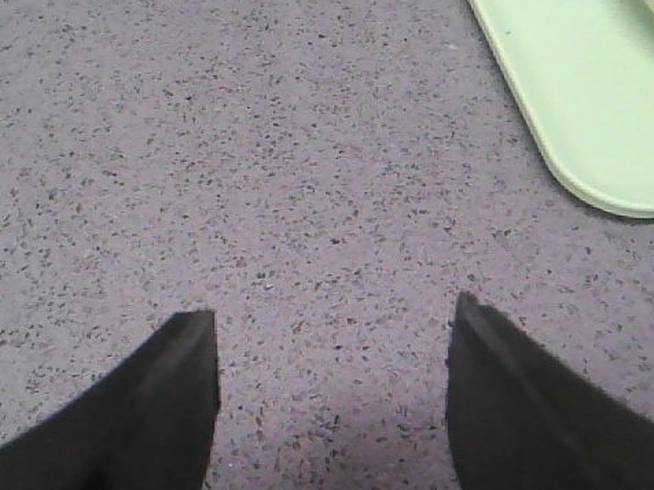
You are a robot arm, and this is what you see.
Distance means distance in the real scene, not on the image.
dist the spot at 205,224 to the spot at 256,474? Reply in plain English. That's roughly 9.6 centimeters.
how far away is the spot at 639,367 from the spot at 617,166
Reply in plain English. 8.6 centimeters or so.
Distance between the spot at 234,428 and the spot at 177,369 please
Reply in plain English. About 14.0 centimeters.
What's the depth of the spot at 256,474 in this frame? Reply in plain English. That's 21.8 centimeters.
